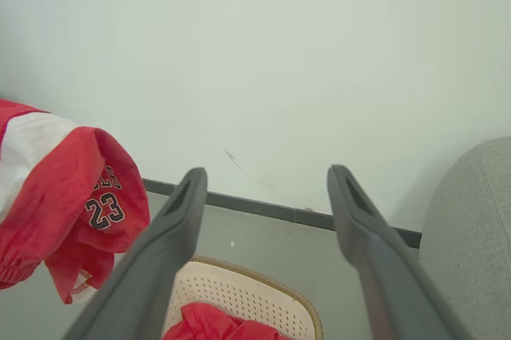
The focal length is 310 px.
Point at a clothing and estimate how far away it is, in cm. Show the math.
Position in the image: (41, 195)
Endpoints: (7, 287), (61, 118)
Apparent span = sqrt((61 - 7)^2 + (287 - 118)^2) = 177 px
True span ≈ 13.0 cm
Depth = focal length * true span / apparent span = 310 * 13.0 / 177 = 22.8 cm
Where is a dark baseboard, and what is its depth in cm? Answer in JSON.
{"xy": [301, 216], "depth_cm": 74.3}
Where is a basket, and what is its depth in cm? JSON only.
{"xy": [216, 282], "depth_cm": 53.1}
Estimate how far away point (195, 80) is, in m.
0.646
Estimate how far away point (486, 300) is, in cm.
26.2
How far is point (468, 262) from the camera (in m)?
0.309
